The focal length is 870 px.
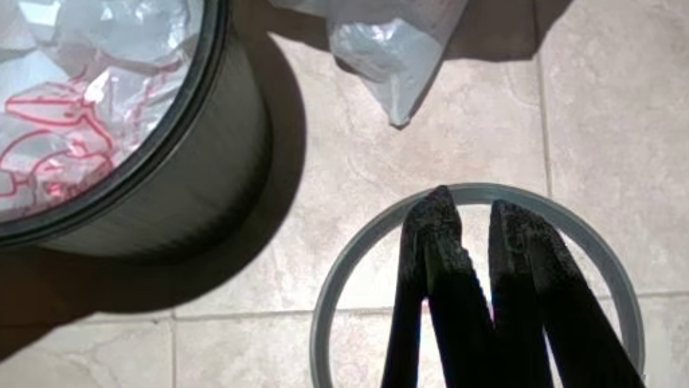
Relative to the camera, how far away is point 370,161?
68.6 centimetres

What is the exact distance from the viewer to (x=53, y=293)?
69.3 cm

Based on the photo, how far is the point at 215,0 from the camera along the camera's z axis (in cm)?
42.0

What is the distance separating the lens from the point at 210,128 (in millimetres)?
461

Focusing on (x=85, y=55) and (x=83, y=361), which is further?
(x=83, y=361)

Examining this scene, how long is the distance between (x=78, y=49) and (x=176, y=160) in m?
0.082

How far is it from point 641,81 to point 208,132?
372 mm

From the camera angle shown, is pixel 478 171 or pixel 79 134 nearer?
pixel 79 134

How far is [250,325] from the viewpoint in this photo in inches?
26.34

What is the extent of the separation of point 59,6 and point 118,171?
0.110 metres

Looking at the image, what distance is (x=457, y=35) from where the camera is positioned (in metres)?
0.689

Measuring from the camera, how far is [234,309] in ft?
2.209

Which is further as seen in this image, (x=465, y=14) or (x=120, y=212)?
(x=465, y=14)

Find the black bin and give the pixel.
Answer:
[187,191]

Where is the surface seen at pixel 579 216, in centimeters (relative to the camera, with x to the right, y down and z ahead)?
(18.1, 1.8, 65.1)

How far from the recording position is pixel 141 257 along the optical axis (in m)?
0.612

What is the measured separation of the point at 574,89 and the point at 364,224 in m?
0.195

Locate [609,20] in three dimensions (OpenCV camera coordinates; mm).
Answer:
(210, -137, 678)
